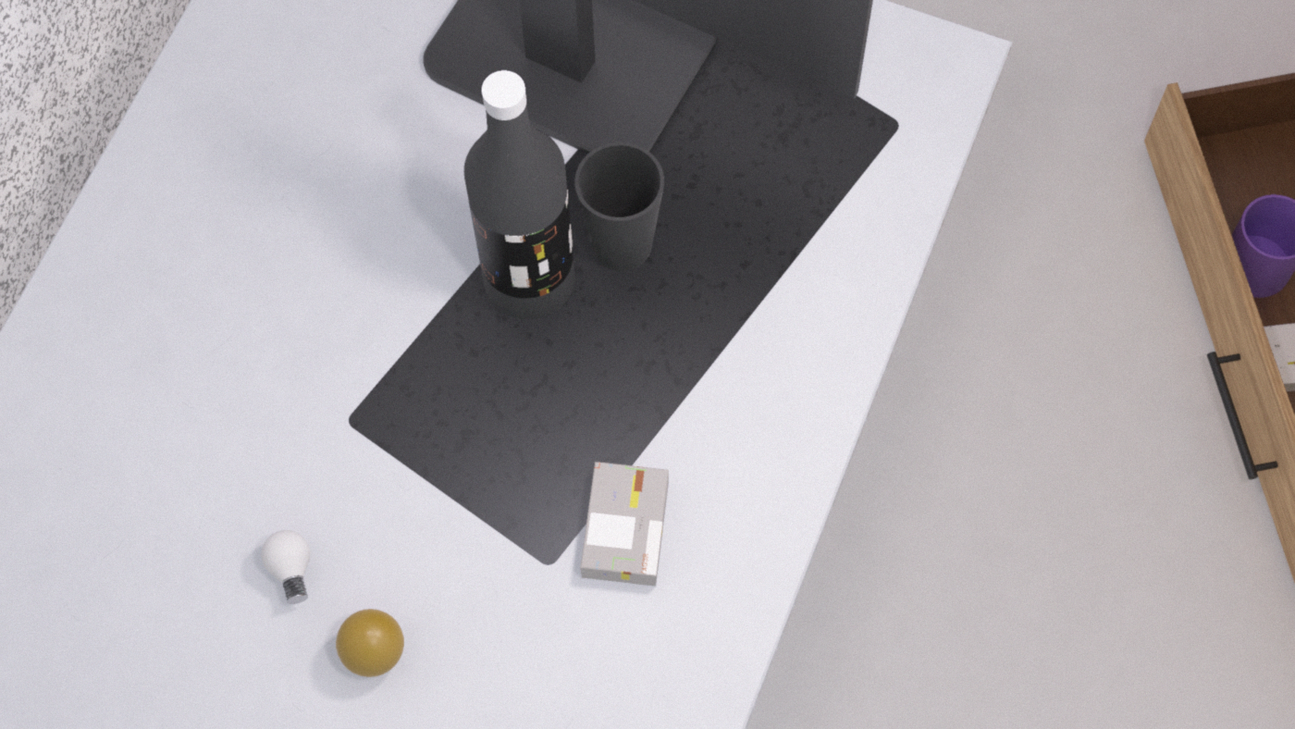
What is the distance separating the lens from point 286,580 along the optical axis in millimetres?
1617

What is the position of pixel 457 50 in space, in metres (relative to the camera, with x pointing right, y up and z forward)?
(-0.165, 0.272, 1.823)

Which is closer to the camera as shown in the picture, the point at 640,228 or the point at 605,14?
the point at 640,228

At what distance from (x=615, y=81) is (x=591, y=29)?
61mm

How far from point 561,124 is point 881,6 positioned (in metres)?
0.31

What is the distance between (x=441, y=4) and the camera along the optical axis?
185.4cm

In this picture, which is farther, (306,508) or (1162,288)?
(1162,288)

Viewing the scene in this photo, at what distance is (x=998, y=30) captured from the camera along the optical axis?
2.64 m

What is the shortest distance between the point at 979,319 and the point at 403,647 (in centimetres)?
108.5

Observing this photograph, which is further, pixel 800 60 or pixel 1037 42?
pixel 1037 42

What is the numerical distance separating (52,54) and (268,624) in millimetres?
557

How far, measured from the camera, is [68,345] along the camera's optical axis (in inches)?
67.93

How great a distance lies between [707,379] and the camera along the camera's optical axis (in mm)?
1708

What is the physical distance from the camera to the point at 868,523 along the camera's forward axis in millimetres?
2377

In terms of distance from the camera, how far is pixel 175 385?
171.0 cm

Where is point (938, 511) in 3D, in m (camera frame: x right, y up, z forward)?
(0.329, -0.166, 2.382)

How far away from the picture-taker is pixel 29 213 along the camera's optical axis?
6.193 ft
